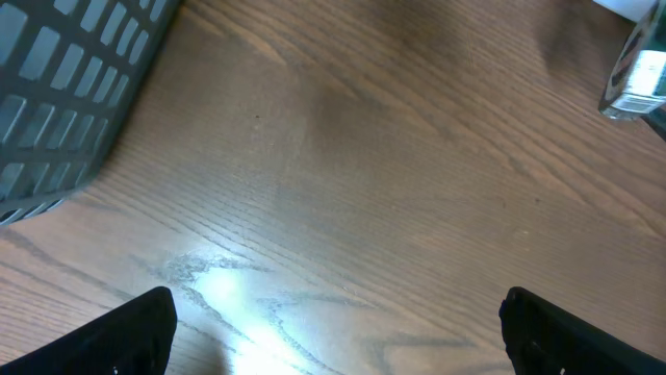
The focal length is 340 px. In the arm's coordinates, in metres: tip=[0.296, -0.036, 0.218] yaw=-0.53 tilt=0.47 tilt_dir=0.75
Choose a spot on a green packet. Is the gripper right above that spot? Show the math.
Green packet: at (635, 94)
Going straight down, the gripper lands at: (298, 221)
Gap right in the picture ~ 0.190 m
Gap up in the picture ~ 0.091 m
Picture right, in the arm's axes = (cos(yaw), sin(yaw)) = (cos(-0.53), sin(-0.53)) = (0.863, -0.506)
Picture up, in the arm's axes = (-sin(yaw), cos(yaw)) = (0.506, 0.863)
Move = gap right * picture right + gap up * picture up = 0.190 * (0.863, -0.506) + 0.091 * (0.506, 0.863) = (0.210, -0.018) m
Target = tip + move = (0.296, -0.036) + (0.210, -0.018) = (0.506, -0.054) m
Distance to move = sqrt(0.210**2 + (-0.018)**2) = 0.211 m
Lined up (within 0.02 m)? 0.211 >= 0.02, so no
